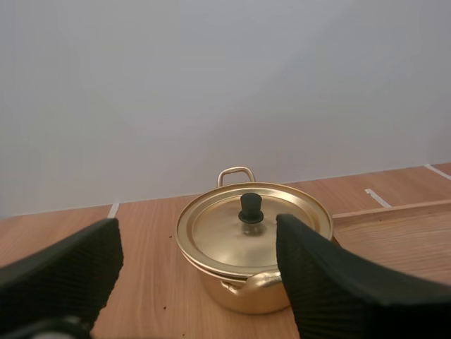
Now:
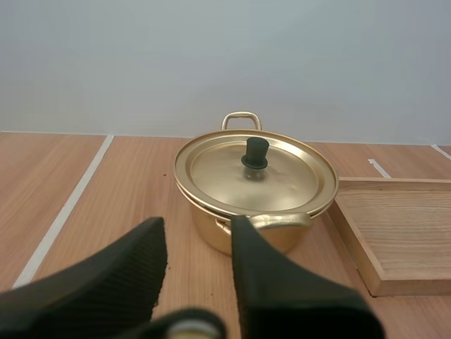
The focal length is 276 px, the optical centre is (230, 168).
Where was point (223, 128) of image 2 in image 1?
[219, 186]
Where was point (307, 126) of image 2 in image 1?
[300, 166]
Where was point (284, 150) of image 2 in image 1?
[278, 197]
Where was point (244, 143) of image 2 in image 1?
[239, 198]
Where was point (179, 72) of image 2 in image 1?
[172, 137]
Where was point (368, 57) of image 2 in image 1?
[344, 97]
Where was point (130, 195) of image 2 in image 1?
[139, 263]
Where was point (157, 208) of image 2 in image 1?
[166, 271]
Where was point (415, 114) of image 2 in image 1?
[401, 139]
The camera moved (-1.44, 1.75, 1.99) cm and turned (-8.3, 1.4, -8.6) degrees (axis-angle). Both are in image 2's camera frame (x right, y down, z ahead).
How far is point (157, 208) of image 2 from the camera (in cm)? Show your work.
Match in image 1: (166, 271)
Lens distortion: small
Corrected for the turn = (166, 271) rotated by (8.3, -1.4, 8.6) degrees = (150, 217)
Shift in y = 217 − 208 = 9 px, too small to triangulate
Depth by eye ≈ 32.9 cm
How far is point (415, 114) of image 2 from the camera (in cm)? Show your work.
Match in image 1: (401, 139)
Lens distortion: small
Corrected for the turn = (401, 139) rotated by (8.3, -1.4, 8.6) degrees = (400, 124)
Shift in x = 400 − 415 = -15 px
Pixels from centre = 400 − 230 = 170 px
Depth = (focal length × move right − pixels from centre × move ahead) ÷ shift = (276 × (-1.44) − 170 × 1.99) ÷ (-15) = (-397.44 − 338.3) ÷ (-15) = -735.74 ÷ (-15) = 49.0 cm
